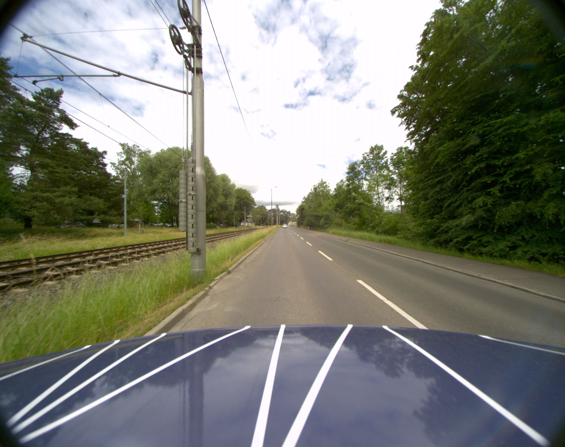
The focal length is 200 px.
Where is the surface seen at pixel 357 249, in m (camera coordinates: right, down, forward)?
(4.74, 1.53, 12.68)

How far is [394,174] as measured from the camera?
2522cm

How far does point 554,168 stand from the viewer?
260 inches

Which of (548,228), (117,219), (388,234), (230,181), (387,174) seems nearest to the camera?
(548,228)

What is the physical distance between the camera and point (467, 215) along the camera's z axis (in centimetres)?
904

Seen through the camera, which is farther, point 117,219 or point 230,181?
point 230,181

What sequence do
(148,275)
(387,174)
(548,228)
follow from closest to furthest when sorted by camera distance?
1. (148,275)
2. (548,228)
3. (387,174)

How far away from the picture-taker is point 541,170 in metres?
6.68

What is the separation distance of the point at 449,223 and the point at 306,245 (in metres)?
8.78

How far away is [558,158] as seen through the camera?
22.5ft

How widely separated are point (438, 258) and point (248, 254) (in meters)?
9.08

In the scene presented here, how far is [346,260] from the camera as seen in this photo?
8.94 metres

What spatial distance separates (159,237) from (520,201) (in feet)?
94.6

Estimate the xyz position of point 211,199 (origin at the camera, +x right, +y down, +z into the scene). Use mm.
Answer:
(-16491, -5990, 45473)

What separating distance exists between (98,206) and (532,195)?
35.5 metres

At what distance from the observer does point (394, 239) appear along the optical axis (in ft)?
56.8

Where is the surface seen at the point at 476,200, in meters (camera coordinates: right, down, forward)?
(9.14, -1.21, 9.38)

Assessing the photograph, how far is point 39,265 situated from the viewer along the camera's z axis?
821cm

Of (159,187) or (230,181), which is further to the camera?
(230,181)

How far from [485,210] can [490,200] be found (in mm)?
990

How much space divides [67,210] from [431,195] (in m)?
29.8

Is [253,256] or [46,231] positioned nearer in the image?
[253,256]

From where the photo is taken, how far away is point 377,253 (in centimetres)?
1129
